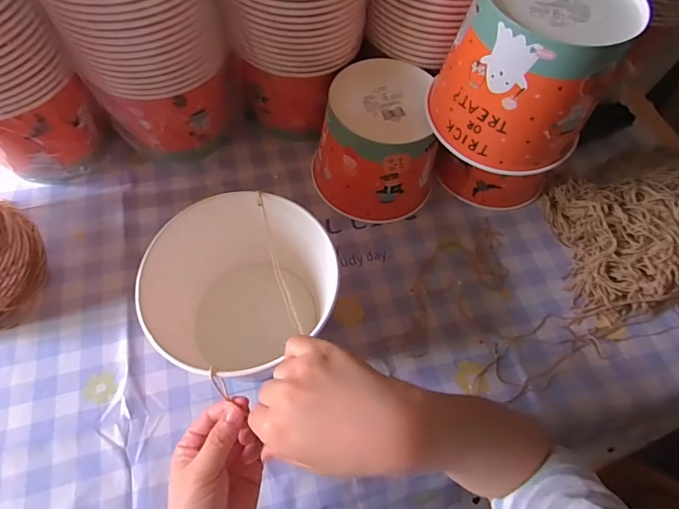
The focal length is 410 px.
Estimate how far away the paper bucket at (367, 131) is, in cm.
50.1
